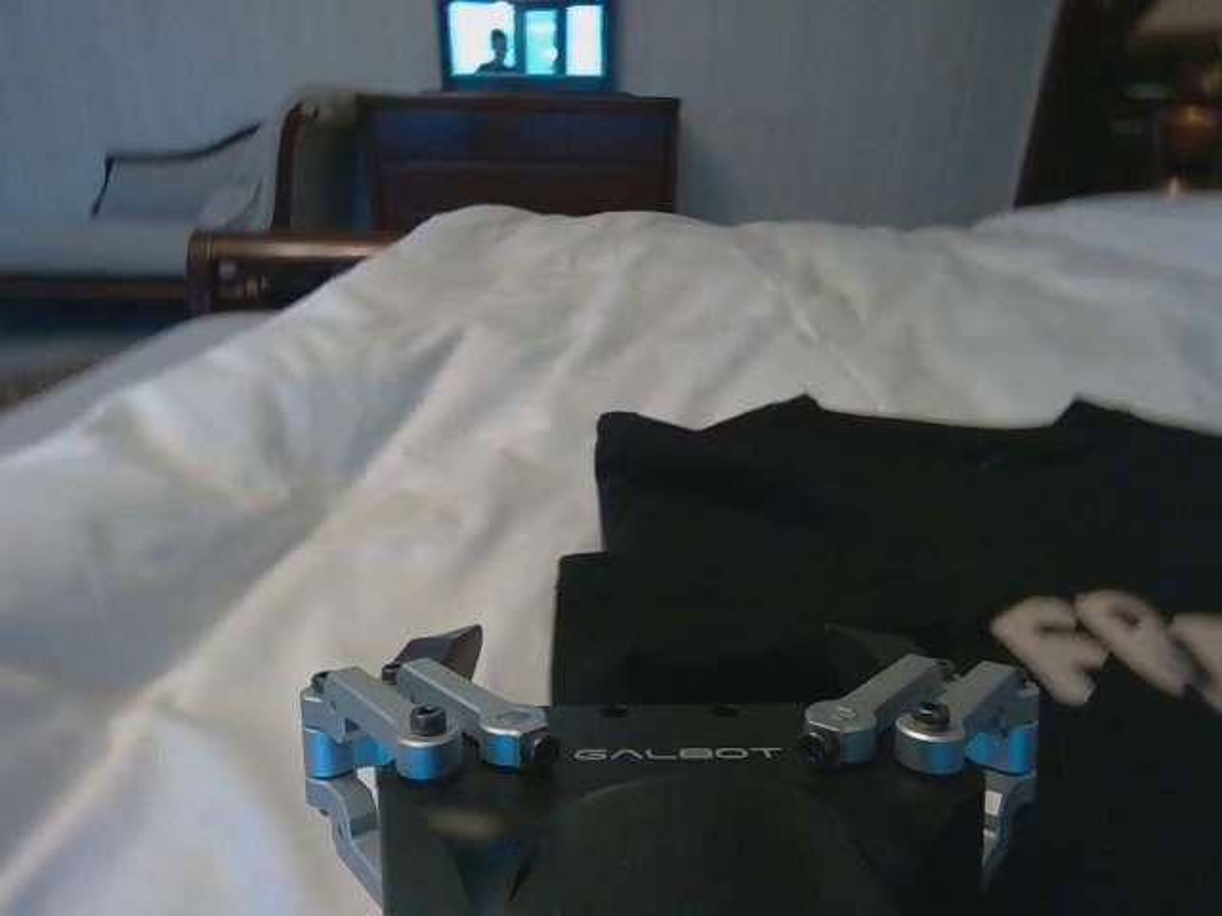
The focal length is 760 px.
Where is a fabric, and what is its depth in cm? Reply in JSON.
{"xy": [358, 478], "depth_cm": 42.2}
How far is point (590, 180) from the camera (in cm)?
277.8
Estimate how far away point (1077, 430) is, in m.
0.44
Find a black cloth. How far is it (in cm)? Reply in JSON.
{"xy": [770, 525], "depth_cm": 33.7}
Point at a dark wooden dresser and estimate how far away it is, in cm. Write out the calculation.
Location: (575, 153)
Endpoints: (367, 163), (674, 154)
Size in the image = sqrt((674 - 367)**2 + (163 - 154)**2) = 307 px
Physical size ~ 112.0 cm
Depth = focal length * physical size / size in the image = 760 * 112.0 / 307 = 277.3 cm
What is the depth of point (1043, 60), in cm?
311.2
